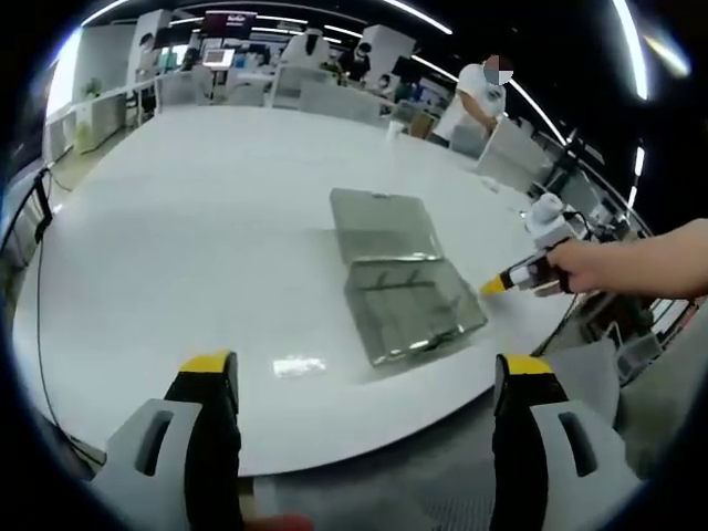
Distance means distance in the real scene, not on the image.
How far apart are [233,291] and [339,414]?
0.178 m

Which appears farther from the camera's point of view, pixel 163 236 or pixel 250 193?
pixel 250 193

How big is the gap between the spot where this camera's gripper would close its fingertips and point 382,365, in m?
0.138

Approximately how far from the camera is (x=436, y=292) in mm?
351

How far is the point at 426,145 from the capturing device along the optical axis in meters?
1.187

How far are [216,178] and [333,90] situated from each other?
2.955ft

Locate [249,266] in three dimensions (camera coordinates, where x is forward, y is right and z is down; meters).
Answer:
(0.276, -0.145, 0.011)

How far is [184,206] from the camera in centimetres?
30.3

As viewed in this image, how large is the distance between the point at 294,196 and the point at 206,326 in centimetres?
28.6

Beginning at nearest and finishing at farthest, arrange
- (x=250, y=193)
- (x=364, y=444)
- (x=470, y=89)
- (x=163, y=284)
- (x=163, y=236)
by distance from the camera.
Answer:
(x=364, y=444), (x=163, y=284), (x=163, y=236), (x=250, y=193), (x=470, y=89)

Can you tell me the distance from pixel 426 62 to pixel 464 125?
125.88 inches

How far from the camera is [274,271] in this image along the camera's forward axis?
0.933 feet

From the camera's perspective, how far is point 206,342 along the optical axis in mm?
190

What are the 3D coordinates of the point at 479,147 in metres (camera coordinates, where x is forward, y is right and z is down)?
(1.411, 0.837, -0.786)

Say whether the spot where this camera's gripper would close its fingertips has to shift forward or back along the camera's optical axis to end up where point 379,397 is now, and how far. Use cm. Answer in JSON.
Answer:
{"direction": "forward", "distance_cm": 8.9}

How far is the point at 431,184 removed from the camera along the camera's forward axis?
2.321 feet

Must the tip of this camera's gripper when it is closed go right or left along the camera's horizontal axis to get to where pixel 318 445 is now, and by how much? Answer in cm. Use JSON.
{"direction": "left", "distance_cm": 3.8}

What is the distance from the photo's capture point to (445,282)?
1.114 feet

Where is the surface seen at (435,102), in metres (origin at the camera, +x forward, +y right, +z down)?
(3.448, 1.308, -2.804)

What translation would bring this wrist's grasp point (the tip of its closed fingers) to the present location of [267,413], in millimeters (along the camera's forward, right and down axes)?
(43, -85, 92)

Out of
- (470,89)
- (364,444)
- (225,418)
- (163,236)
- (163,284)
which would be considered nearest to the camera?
(225,418)

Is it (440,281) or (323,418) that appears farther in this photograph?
(440,281)

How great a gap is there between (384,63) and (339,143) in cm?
346.5

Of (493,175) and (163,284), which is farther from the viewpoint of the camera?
(493,175)

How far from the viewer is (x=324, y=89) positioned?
3.067 ft

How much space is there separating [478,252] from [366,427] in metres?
0.439

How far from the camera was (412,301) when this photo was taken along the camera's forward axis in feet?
1.057
